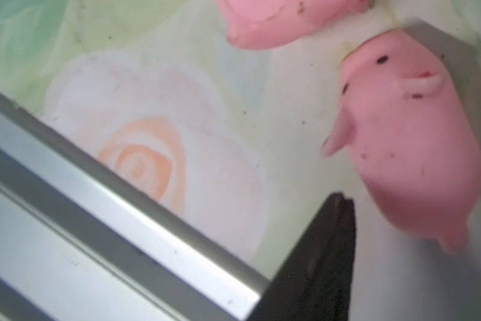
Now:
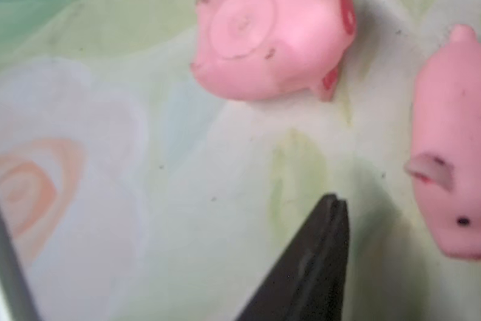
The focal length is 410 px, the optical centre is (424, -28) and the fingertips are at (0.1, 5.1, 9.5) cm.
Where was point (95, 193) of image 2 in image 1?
[200, 150]
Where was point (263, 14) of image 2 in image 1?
out of view
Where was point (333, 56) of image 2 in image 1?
out of view
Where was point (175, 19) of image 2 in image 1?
out of view
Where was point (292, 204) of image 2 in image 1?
[370, 104]
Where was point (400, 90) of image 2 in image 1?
out of view
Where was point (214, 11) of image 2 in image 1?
out of view
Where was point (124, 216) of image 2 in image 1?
[235, 158]
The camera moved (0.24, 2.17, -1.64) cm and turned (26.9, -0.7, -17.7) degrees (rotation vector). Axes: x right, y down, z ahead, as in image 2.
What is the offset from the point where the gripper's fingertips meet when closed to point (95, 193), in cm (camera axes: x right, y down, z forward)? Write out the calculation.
Match in image 1: (200, 150)
Lens distortion: small
Without the rotation = (200, 150) rotated by (-26.9, 0.7, 17.7) degrees = (34, 333)
Parallax in y = 333 - 193 = 140 px
Pixels from centre = 333 - (-28) = 361 px
Depth = (focal length * move down - pixels from centre * move ahead) / parallax = (410 * 2.17 - 361 * (-1.64)) / 140 = (889.7 - (-592.04)) / 140 = 1481.74 / 140 = 10.6 cm
Right of the camera: about -8.6 cm
Down from the camera: about 5.3 cm
From the fingertips = (right, down, depth) - fingertips = (-8.6, 5.3, 10.6) - (0.1, 5.1, 9.5) = (-8.7, 0.2, 1.1) cm
Would closing now pinch that exact spot? no
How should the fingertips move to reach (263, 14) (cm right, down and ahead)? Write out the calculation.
Match in image 1: out of view, so can't triangulate
Depth: about 10.4 cm
Right of the camera = (x - centre x) * depth / focal length = (263 - 424) * 10.4 / 410 = -4.1 cm
Down from the camera = (y - centre y) * depth / focal length = (14 - (-28)) * 10.4 / 410 = 1.1 cm
From the fingertips = (right, down, depth) - fingertips = (-4.1, 1.1, 10.4) - (0.1, 5.1, 9.5) = (-4.2, -4.0, 0.9) cm
Would closing now pinch that exact spot? no
